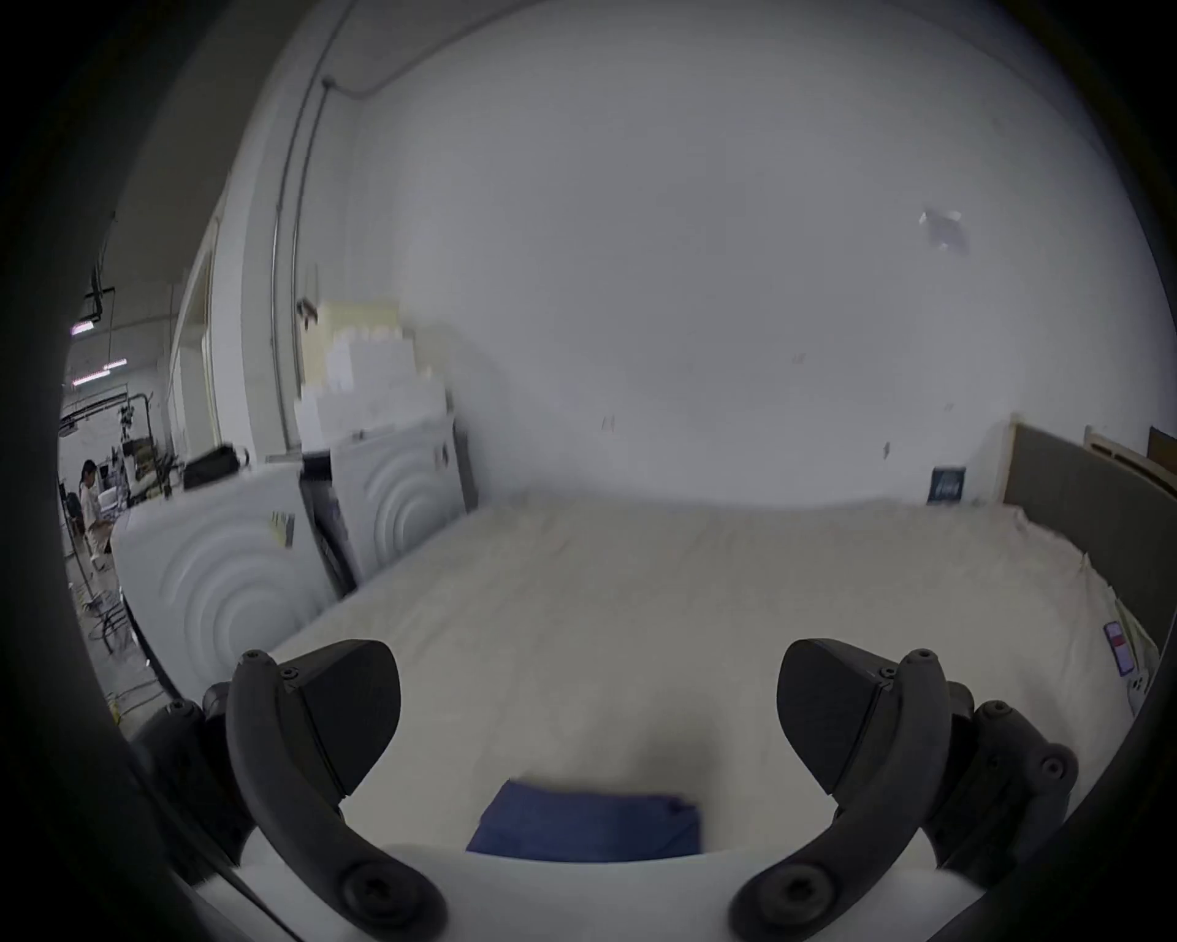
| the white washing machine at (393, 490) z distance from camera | 99.0 centimeters |
